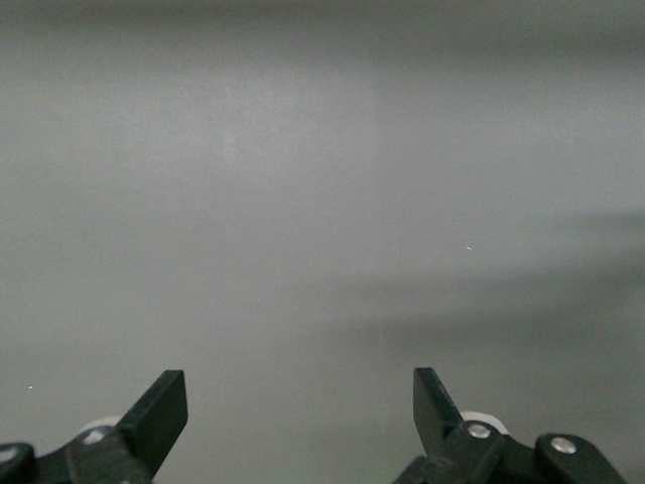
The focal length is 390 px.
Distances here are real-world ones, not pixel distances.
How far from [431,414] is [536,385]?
60.8 centimetres

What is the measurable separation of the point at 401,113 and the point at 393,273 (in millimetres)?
235

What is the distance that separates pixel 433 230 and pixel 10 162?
634 mm

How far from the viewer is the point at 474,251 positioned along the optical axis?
1.935 ft

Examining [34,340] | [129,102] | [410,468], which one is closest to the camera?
[410,468]

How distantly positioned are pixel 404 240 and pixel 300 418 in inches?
13.06

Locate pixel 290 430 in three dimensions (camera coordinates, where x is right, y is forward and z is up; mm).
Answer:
(-57, 633, -299)

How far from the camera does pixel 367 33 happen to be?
0.545m

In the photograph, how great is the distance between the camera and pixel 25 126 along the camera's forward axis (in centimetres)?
56.3

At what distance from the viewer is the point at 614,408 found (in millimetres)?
627

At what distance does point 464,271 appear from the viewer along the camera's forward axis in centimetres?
59.4

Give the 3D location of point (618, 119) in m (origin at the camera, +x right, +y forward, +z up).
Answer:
(0.424, 0.561, 0.184)

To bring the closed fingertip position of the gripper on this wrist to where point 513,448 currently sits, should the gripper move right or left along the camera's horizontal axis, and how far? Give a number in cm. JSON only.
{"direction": "right", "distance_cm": 6.1}

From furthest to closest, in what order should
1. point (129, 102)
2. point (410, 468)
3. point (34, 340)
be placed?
point (34, 340), point (129, 102), point (410, 468)

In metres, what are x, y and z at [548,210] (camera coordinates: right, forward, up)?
(0.334, 0.581, 0.054)

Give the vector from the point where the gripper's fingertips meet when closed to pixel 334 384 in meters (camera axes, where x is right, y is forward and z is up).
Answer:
(0.024, 0.457, -0.158)

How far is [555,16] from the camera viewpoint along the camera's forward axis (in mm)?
542

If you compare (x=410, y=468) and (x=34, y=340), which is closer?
(x=410, y=468)

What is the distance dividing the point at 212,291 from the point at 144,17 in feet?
1.320

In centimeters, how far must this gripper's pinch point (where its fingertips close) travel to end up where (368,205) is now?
43.9

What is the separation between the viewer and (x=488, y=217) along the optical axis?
0.582 m

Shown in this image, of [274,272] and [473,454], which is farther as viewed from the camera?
[274,272]

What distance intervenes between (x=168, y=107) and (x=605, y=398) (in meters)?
0.814

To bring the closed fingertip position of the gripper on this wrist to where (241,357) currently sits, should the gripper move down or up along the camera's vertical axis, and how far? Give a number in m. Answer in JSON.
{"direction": "down", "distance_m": 0.113}

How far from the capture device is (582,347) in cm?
61.2

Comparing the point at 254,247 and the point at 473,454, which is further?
the point at 254,247

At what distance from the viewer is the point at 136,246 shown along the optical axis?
58.9cm
